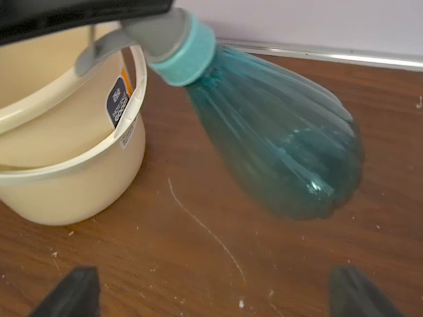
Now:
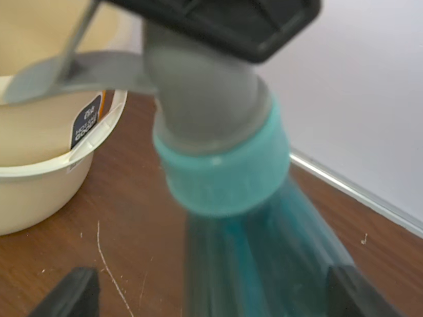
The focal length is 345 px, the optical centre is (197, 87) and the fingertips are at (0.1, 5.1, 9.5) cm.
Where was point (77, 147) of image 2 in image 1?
[118, 125]
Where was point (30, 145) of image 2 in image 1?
[83, 137]
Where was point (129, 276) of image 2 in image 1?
[204, 209]
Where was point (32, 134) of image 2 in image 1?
[81, 128]
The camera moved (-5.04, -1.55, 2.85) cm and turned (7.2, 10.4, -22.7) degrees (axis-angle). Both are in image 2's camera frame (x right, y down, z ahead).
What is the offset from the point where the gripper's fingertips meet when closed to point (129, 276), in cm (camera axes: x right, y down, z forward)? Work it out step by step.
Same point in image 1: (204, 209)
Lens distortion: small, but non-square pixels can throw off triangulation
Depth by eye ≈ 32.8 cm
Right of the camera ≈ -6.5 cm
Down from the camera ≈ 16.8 cm
Offset = (right, down, depth) - fingertips = (-6.5, 16.8, 32.8) - (0.1, 5.1, 9.5) = (-6.6, 11.7, 23.3) cm
Between the fingers? no
